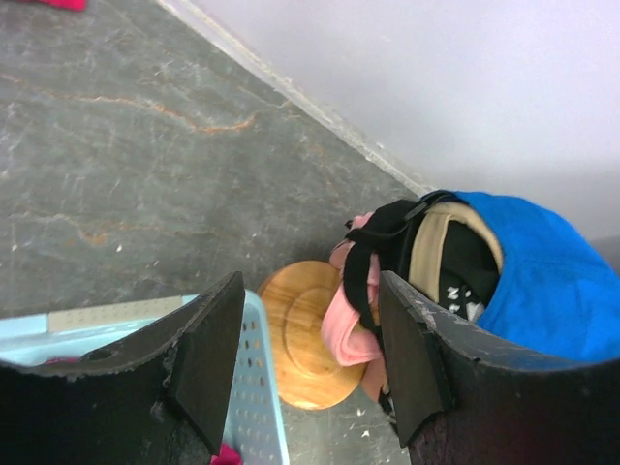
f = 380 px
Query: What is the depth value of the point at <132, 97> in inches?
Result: About 14.6 inches
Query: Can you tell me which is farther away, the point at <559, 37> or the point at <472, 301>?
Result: The point at <559, 37>
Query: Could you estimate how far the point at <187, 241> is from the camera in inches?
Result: About 14.4 inches
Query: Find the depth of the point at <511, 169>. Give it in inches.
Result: About 20.1 inches
